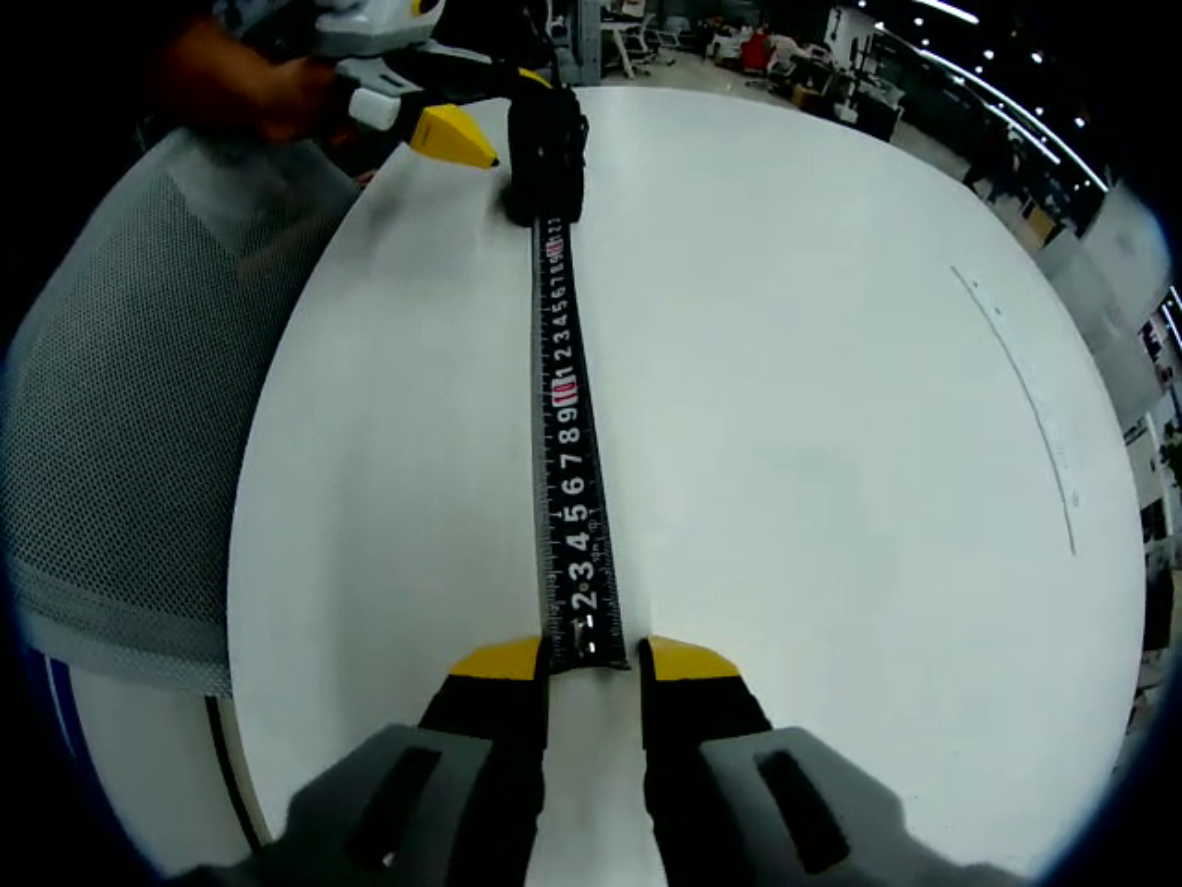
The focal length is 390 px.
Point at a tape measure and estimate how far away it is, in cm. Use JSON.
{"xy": [584, 627], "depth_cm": 11.8}
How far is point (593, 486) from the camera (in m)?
0.14
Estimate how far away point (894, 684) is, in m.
0.11
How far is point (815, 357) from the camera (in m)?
0.18
